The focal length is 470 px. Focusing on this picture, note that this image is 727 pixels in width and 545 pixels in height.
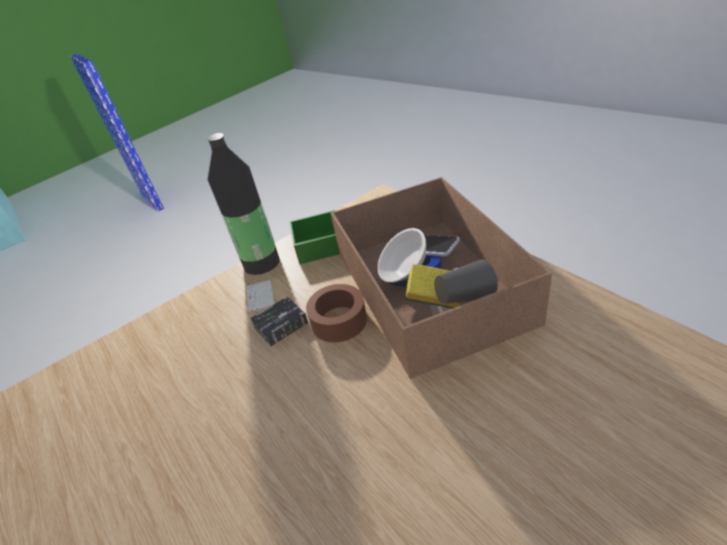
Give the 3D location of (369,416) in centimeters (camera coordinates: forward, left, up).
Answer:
(73.5, -0.9, -22.6)

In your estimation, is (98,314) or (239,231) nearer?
(239,231)

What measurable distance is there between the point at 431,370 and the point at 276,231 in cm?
189.9

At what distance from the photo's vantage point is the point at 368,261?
103.3 cm

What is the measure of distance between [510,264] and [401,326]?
10.99 inches

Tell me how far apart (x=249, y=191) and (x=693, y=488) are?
0.855m

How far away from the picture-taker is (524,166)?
8.782 ft

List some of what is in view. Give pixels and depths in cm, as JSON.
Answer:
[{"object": "bowl", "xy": [402, 255], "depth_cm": 93.2}, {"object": "cup", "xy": [466, 282], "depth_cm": 74.1}, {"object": "card", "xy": [260, 295], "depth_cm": 100.1}, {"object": "box", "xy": [279, 321], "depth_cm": 89.3}]

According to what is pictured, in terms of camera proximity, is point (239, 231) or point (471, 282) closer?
point (471, 282)

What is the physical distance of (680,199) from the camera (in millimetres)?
2228

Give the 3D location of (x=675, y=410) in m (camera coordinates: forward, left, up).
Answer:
(0.668, -0.444, -0.196)

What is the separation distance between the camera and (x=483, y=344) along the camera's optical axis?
0.793m

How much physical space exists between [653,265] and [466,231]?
1.338m

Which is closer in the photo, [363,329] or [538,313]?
[538,313]

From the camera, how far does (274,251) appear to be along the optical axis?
1060 millimetres

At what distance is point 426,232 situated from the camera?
1081 millimetres

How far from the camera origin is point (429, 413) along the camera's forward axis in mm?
723

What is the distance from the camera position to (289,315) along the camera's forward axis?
35.43 inches
